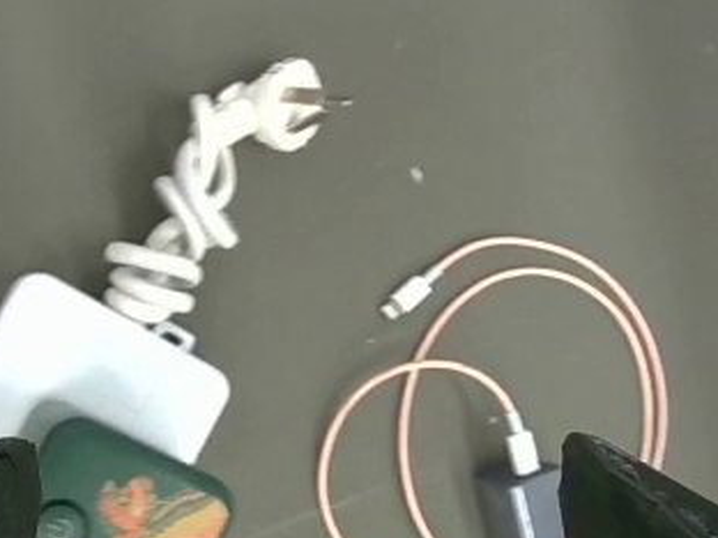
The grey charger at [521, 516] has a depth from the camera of 35.2 cm.
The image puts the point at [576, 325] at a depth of 40.0 cm.
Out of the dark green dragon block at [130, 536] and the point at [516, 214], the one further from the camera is the point at [516, 214].
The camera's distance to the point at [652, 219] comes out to 42.1 cm.
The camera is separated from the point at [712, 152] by 43.8 cm.
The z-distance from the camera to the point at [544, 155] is 39.8 cm.
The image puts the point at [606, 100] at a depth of 41.3 cm.
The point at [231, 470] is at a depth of 33.0 cm.
